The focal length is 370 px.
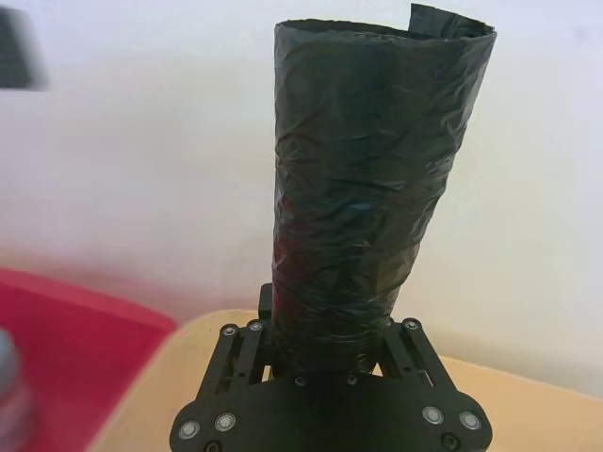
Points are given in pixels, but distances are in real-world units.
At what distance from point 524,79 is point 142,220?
10.19 inches

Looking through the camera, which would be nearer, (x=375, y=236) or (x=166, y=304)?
(x=375, y=236)

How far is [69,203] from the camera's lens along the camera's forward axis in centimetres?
29.6

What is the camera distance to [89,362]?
28.7 centimetres

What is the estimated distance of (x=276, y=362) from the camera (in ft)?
0.455

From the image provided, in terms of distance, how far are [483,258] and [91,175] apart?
0.275 meters

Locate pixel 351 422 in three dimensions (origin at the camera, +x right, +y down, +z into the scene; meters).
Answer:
(0.013, 0.053, 0.098)

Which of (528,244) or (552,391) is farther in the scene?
(552,391)

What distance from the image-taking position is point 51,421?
25.0 centimetres

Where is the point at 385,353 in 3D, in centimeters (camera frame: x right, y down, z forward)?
(3.1, 4.8, 14.0)

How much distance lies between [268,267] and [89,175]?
15.0 centimetres

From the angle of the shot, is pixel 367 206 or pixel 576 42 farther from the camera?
pixel 576 42

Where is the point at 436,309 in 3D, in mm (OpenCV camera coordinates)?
(89, 56, 246)

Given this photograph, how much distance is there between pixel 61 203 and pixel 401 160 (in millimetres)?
309

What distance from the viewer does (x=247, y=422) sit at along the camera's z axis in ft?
0.323

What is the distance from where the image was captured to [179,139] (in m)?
0.235

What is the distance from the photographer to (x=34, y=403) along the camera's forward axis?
0.254 metres

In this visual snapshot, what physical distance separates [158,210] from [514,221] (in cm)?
23.2

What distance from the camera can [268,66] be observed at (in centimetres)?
19.4

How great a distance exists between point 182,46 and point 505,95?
16.7 cm

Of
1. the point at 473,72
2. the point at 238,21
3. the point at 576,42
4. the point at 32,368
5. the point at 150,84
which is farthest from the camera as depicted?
the point at 32,368

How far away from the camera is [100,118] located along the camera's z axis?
24.4 centimetres

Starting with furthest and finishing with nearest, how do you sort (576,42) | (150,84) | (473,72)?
1. (150,84)
2. (576,42)
3. (473,72)
